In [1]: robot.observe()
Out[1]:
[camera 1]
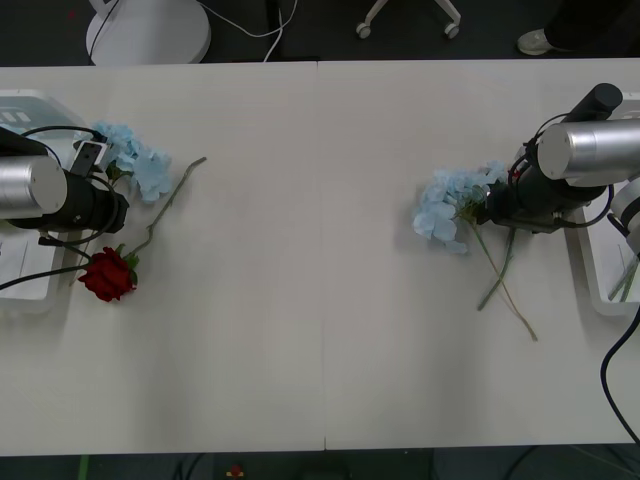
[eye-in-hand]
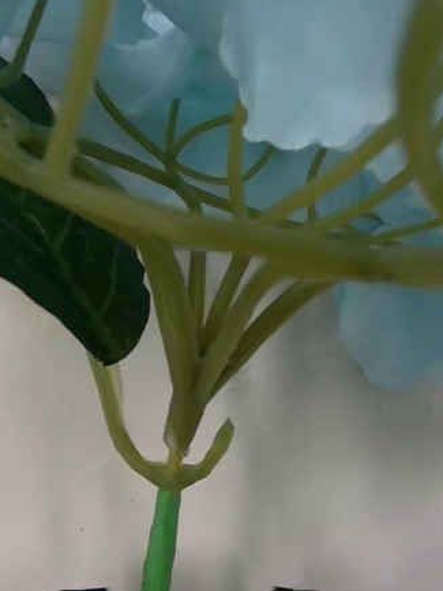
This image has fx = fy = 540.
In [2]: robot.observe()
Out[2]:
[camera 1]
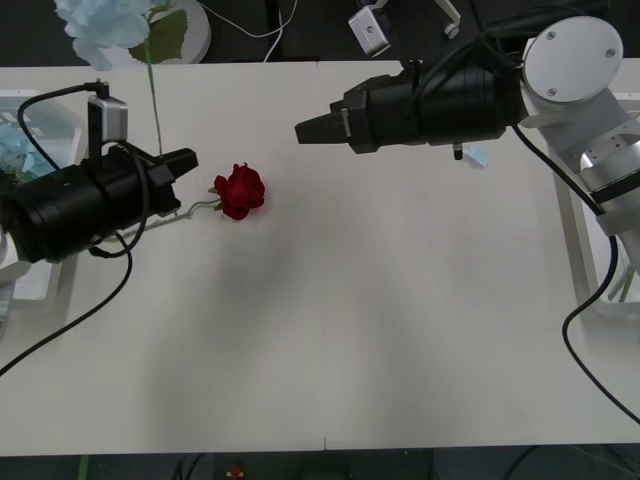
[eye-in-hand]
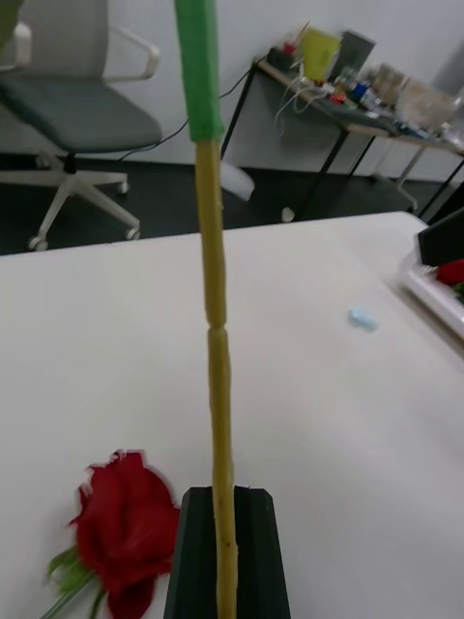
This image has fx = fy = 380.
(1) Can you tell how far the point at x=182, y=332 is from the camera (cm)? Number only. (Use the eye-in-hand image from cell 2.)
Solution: 42.5
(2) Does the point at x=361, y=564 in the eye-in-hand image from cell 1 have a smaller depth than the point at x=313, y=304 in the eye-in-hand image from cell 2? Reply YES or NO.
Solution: YES
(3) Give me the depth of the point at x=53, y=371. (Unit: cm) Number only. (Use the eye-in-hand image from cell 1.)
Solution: 11.7
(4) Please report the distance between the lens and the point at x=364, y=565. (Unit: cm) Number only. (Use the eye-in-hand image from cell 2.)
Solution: 31.5
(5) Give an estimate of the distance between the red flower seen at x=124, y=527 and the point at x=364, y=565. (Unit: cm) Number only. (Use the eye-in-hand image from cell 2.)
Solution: 21.7
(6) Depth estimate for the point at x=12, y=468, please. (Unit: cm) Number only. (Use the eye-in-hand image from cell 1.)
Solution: 11.7
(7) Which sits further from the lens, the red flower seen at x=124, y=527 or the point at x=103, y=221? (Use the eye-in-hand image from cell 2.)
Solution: point at x=103, y=221
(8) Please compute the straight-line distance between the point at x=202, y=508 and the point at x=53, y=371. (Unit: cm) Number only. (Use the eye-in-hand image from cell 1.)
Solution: 4.5
